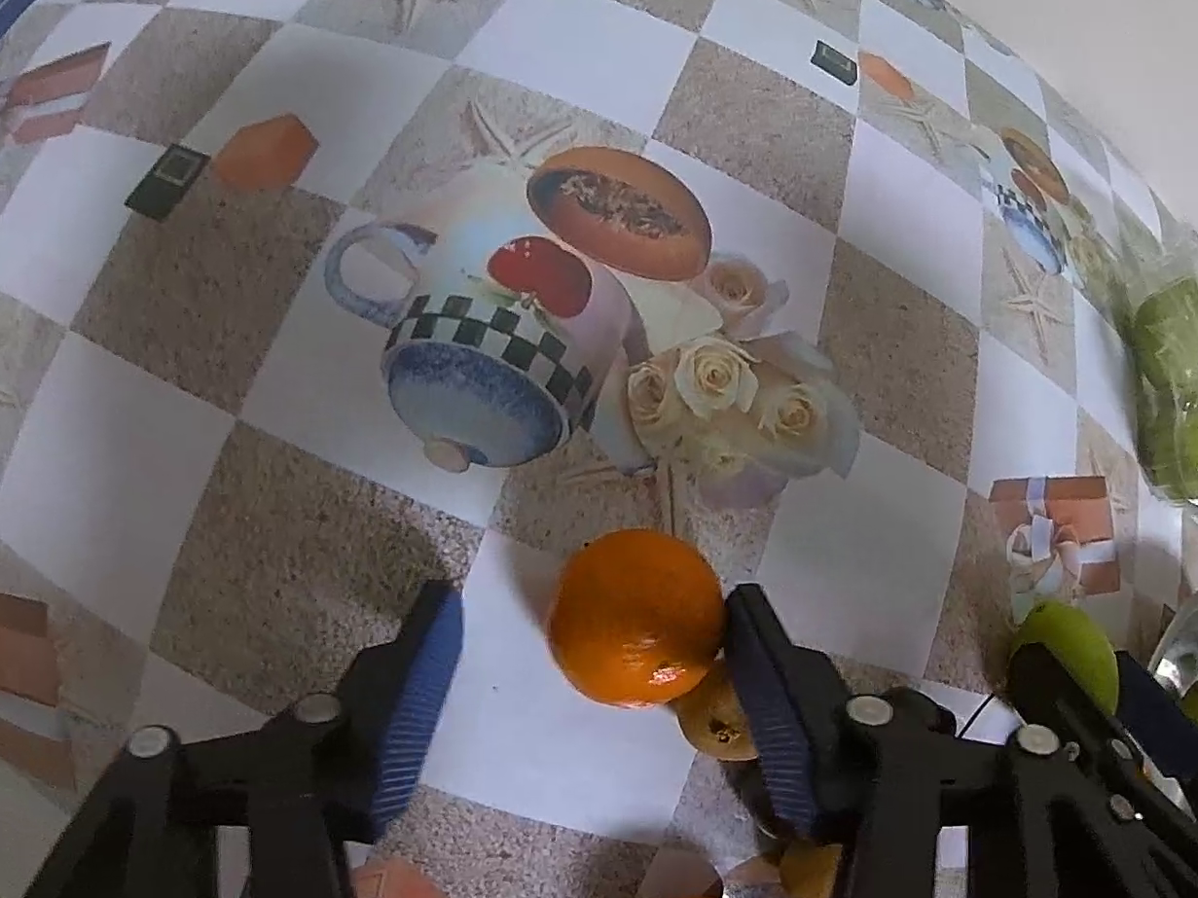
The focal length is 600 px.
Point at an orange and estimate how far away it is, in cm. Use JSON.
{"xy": [637, 618], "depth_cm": 10.6}
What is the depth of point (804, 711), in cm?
7.6
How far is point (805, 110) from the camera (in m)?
0.184
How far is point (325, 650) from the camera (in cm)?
11.9
